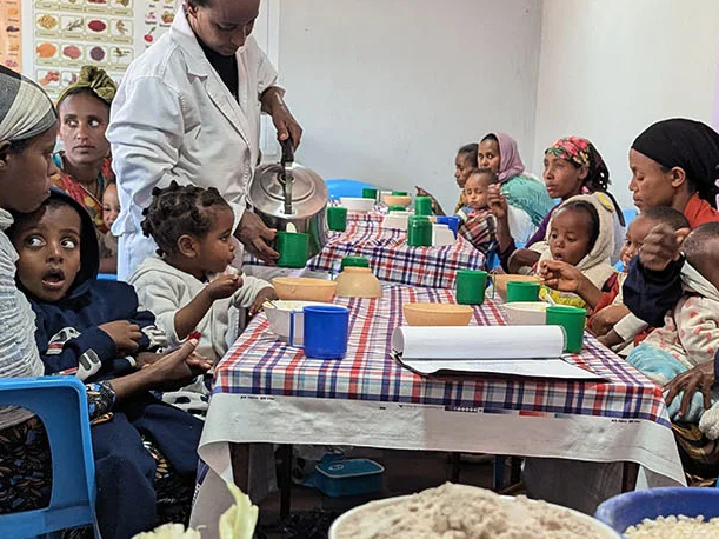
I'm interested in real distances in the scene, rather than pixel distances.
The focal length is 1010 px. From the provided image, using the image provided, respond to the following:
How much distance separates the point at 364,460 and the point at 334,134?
5093 mm

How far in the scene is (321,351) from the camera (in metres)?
2.02

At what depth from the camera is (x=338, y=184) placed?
8.10 meters

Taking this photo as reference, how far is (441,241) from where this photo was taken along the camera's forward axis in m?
4.37

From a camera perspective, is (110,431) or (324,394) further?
(110,431)

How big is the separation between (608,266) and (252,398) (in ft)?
7.29

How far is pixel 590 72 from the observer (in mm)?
6852

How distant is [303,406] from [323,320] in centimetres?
21

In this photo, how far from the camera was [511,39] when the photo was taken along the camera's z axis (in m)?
8.67

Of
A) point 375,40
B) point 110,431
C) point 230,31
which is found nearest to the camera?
point 110,431

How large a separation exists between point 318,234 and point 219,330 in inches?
36.4

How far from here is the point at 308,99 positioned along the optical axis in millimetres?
8655

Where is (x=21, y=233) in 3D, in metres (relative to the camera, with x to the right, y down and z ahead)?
(-0.80, -0.08, 2.61)

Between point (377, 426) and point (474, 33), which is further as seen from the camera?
point (474, 33)

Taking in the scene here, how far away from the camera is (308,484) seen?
3.76m

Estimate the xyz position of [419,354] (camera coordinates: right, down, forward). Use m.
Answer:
(0.12, 0.16, 1.92)

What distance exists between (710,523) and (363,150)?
7814 millimetres

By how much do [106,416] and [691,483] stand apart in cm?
139

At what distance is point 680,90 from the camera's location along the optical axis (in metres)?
4.90

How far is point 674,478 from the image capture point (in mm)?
1787

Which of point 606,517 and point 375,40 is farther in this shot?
point 375,40

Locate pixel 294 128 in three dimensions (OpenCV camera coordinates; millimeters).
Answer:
(-242, -552, 4119)

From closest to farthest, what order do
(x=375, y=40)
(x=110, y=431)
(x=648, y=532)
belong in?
(x=648, y=532) < (x=110, y=431) < (x=375, y=40)
